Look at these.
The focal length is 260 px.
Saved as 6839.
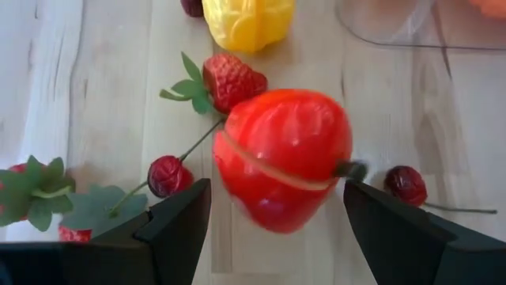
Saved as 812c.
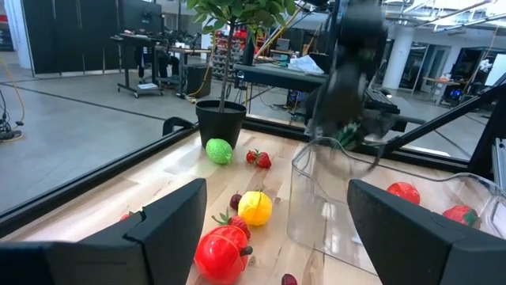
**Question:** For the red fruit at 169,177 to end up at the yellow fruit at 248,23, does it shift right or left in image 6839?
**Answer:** right

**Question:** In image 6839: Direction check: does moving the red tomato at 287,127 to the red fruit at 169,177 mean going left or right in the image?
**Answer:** left

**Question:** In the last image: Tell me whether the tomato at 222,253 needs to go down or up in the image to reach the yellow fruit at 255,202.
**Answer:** up

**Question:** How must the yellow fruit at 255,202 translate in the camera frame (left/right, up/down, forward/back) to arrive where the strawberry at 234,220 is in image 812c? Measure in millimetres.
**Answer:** left by 27 / down by 13 / back by 42

